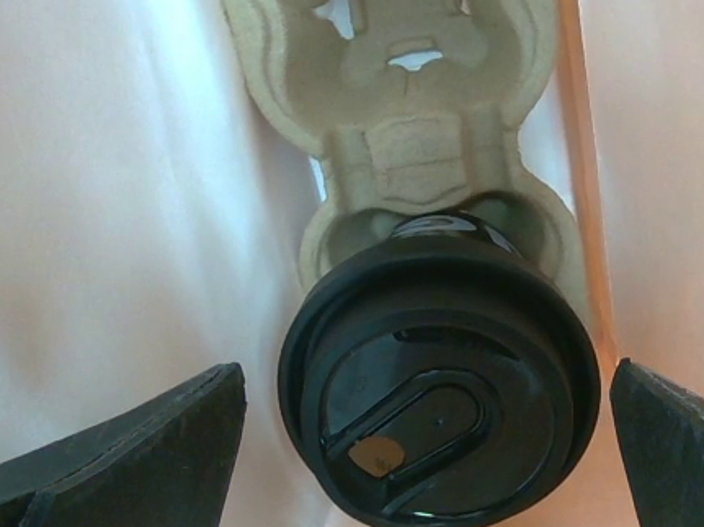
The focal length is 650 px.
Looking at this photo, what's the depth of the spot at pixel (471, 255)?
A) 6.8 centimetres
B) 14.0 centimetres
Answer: B)
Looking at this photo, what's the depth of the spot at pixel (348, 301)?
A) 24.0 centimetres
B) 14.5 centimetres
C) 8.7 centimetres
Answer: B)
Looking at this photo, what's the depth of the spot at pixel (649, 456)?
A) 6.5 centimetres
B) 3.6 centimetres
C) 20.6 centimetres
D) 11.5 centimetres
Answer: D)
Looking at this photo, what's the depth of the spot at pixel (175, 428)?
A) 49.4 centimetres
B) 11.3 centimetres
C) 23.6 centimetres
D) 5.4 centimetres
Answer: B)
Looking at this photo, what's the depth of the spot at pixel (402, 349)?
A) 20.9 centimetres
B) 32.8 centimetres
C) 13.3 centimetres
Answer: C)
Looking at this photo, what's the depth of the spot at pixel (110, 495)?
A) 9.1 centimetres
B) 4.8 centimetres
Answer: A)
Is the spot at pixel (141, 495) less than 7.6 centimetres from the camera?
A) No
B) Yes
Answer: A)
